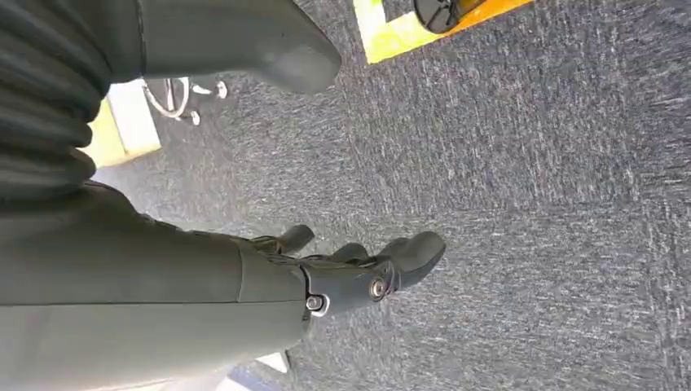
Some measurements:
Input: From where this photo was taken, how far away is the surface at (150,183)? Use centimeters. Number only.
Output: 172.5
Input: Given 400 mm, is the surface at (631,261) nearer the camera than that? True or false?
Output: False.
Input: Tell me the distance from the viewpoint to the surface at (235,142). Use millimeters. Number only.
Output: 1149
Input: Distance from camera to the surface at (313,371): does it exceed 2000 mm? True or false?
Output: False.
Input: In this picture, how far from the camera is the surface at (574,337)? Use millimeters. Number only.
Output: 644
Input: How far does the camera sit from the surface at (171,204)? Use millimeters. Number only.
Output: 1624
